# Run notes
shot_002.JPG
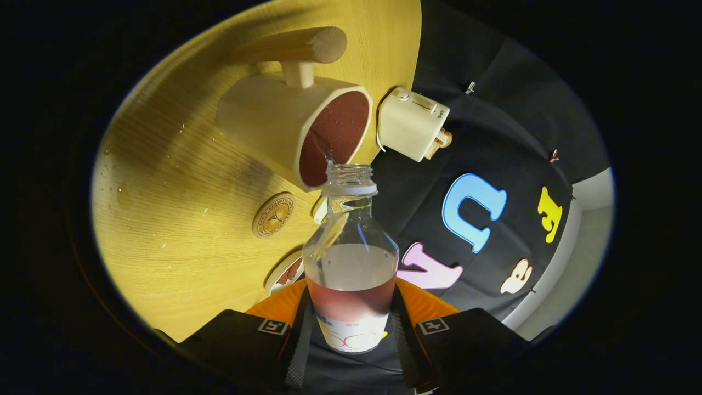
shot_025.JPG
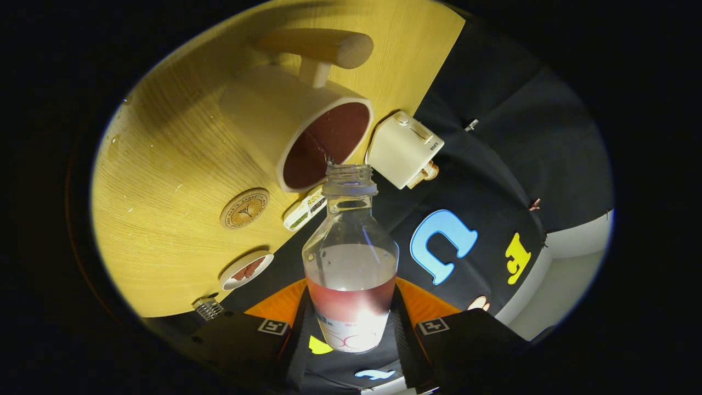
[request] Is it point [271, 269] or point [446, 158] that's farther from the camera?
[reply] That would be point [446, 158].
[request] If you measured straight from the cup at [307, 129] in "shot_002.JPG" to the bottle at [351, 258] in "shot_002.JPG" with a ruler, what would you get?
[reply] 7.2cm or so.
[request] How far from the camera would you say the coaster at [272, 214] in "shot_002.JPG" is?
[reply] 24.9cm, roughly.
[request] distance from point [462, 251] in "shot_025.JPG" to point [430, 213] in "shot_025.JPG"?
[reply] roughly 25.8cm
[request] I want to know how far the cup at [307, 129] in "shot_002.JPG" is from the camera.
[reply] Roughly 6.5cm from the viewpoint.
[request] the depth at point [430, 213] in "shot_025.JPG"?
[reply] Maybe 69.6cm.
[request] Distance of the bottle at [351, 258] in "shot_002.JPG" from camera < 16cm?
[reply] yep
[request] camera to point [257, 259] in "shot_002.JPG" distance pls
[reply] 27.5cm from the camera.
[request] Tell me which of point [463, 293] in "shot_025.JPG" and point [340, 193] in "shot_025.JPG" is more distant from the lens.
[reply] Point [463, 293] in "shot_025.JPG" lies farther out.
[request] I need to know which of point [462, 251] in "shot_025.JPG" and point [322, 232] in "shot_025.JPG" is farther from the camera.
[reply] Probably point [462, 251] in "shot_025.JPG".
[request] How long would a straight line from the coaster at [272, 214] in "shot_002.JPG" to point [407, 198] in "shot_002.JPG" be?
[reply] Straight line: 51.0cm.
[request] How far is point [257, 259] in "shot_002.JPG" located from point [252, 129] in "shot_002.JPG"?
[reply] The distance is about 28.1cm.
